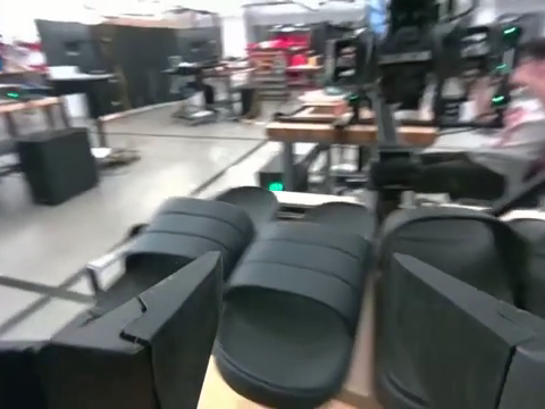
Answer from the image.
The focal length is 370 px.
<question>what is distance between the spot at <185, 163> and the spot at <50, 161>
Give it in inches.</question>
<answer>60.9 inches</answer>
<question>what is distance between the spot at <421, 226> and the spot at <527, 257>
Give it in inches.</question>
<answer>2.8 inches</answer>
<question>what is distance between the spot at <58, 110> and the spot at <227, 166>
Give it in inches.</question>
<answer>73.7 inches</answer>
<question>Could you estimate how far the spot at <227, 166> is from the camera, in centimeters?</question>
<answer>440.1 centimeters</answer>
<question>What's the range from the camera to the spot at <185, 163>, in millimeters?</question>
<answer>4551 millimeters</answer>
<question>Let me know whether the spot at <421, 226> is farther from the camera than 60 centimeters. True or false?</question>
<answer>false</answer>
